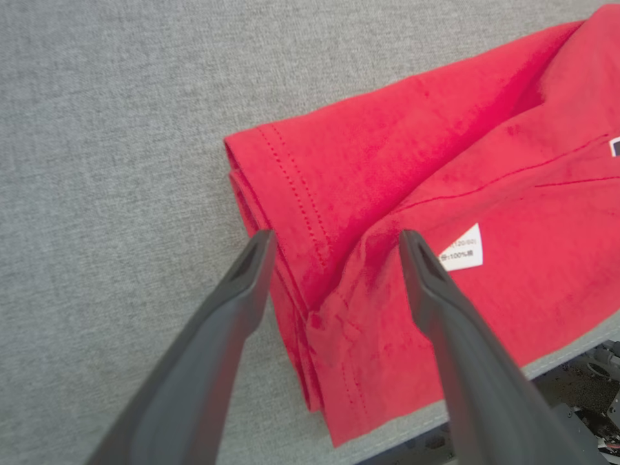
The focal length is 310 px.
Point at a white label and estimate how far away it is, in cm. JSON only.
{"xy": [461, 257], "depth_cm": 14.3}
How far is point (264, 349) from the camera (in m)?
0.13
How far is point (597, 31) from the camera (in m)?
0.15
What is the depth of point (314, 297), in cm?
12.1
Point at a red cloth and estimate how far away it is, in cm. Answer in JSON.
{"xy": [475, 144], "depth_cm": 12.7}
